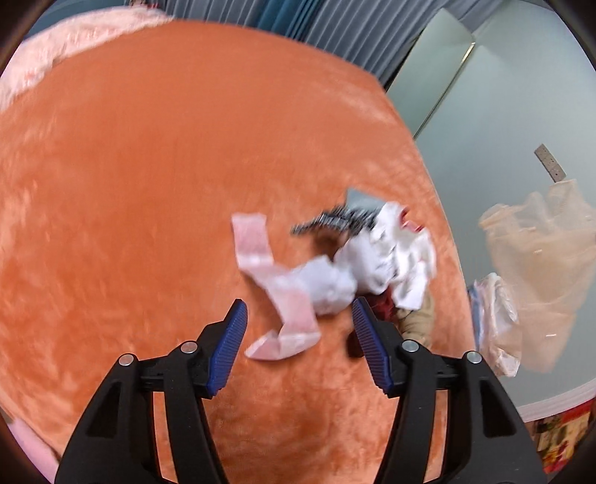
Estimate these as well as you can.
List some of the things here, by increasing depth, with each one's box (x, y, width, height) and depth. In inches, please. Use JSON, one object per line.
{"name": "pink ribbon", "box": [232, 213, 89, 147], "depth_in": 7.0}
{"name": "black patterned cloth", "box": [291, 206, 89, 30], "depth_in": 9.4}

